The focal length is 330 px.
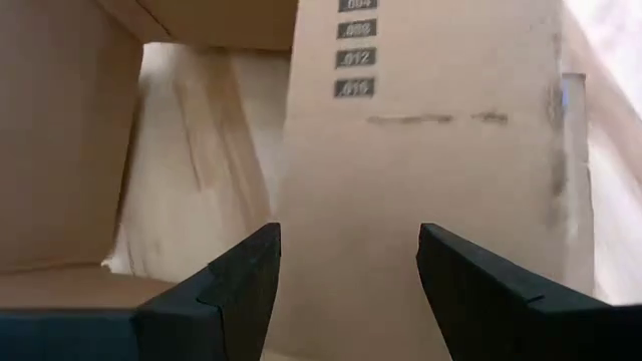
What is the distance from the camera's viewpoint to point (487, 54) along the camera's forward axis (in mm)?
124

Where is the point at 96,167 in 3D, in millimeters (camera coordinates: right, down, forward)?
(-181, -11, 262)

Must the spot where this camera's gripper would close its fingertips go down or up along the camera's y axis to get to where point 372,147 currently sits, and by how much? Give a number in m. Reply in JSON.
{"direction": "up", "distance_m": 0.032}

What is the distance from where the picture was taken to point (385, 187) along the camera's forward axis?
0.125 m

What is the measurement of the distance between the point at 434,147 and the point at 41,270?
274 millimetres

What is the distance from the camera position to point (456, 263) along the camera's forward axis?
79 mm

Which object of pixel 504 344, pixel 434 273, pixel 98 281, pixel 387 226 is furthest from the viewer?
pixel 98 281

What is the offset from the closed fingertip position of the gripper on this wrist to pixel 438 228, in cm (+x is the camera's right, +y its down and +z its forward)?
(2.6, -0.4, -0.9)

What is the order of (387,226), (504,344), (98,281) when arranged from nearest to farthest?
(504,344), (387,226), (98,281)

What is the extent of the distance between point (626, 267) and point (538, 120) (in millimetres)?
206

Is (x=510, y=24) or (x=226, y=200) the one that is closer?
(x=510, y=24)

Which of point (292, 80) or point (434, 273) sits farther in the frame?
point (292, 80)

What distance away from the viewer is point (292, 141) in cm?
13.7

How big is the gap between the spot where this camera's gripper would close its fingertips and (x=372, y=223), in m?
0.018

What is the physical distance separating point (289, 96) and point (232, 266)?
0.088 metres

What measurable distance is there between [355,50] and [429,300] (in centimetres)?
10.1

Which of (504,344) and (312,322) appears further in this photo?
(312,322)

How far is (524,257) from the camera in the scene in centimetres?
11.0

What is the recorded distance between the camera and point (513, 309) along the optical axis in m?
0.060

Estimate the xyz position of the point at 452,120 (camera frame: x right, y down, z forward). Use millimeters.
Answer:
(51, -23, 123)

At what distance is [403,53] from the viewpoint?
132 millimetres

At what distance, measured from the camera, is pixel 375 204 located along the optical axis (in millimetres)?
125

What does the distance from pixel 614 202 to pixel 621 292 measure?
0.066m

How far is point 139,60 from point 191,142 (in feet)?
0.287

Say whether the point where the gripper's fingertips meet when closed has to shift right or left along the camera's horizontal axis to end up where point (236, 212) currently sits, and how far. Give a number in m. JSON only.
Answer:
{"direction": "left", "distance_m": 0.082}

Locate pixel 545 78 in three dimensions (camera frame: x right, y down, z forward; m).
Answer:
(0.083, -0.038, 0.118)

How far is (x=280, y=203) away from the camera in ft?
0.441
